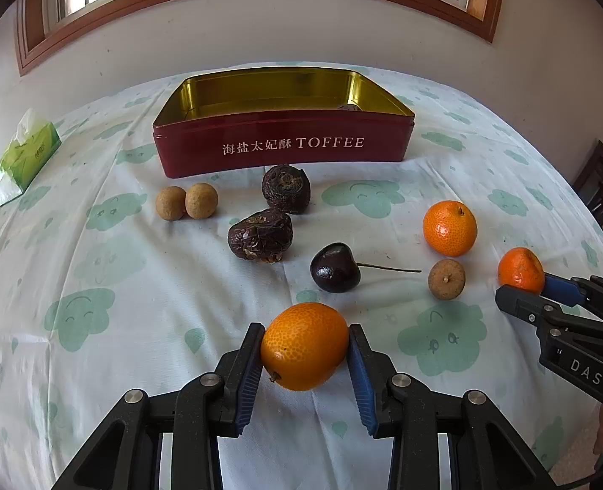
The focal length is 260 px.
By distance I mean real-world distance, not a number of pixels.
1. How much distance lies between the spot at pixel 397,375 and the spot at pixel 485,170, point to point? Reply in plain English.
Measured in 3D, the distance from the spot at pixel 397,375 to the spot at pixel 485,170 is 30.9 cm.
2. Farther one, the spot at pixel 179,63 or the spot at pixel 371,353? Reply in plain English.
Of the spot at pixel 179,63 and the spot at pixel 371,353, the one sitting further away is the spot at pixel 179,63.
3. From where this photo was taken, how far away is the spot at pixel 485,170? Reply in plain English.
The spot at pixel 485,170 has a depth from the camera of 26.1 cm.
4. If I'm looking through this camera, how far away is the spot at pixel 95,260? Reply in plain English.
The image puts the spot at pixel 95,260 at a depth of 14.7 cm.
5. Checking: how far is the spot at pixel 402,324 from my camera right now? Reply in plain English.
From where the picture was taken, the spot at pixel 402,324 is about 13.4 cm away.
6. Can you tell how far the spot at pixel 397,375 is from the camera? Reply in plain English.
The spot at pixel 397,375 sits 7.5 cm from the camera.
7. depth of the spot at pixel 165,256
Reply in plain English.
The spot at pixel 165,256 lies at roughly 15.3 cm from the camera.
